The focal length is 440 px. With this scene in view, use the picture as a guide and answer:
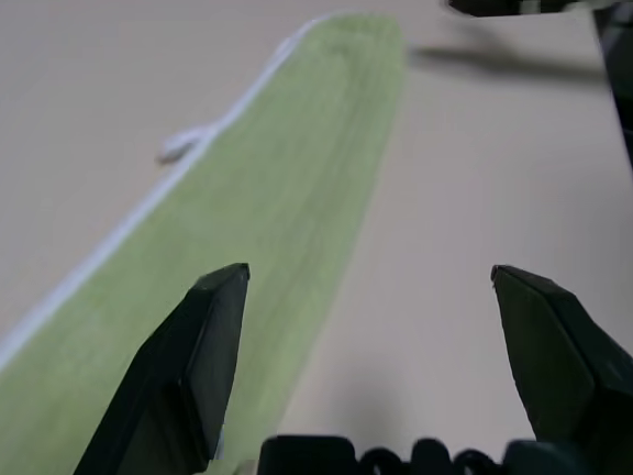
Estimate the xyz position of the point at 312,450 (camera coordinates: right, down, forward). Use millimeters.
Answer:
(-1, 30, 62)

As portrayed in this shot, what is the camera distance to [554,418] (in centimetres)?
8.4

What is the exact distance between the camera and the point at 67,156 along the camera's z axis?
0.272 m

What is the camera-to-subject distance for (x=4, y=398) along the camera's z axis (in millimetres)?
169

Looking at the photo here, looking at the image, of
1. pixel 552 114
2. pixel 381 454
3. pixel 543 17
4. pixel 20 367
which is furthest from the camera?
pixel 543 17

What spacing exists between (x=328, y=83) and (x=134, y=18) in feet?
0.678

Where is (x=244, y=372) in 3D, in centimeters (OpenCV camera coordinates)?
(-3.0, 5.7, 18.5)

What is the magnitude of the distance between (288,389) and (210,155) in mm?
155

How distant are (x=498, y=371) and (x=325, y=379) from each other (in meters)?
0.084

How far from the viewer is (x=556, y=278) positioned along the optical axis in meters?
0.249

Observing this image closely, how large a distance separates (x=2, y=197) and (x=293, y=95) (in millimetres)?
201

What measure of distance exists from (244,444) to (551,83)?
0.432 metres

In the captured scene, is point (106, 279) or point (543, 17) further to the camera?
point (543, 17)

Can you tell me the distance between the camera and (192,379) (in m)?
0.081

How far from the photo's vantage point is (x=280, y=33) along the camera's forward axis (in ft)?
1.393

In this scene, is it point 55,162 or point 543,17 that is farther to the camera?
point 543,17

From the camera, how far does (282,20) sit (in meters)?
0.448

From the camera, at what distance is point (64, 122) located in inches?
11.56

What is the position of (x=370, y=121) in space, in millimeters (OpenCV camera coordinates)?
(42, -88, 328)

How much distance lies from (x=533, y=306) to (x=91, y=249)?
0.688 ft

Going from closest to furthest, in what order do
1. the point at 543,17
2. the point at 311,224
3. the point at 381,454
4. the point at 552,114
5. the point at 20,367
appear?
the point at 381,454
the point at 20,367
the point at 311,224
the point at 552,114
the point at 543,17

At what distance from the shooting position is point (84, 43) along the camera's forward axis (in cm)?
36.8
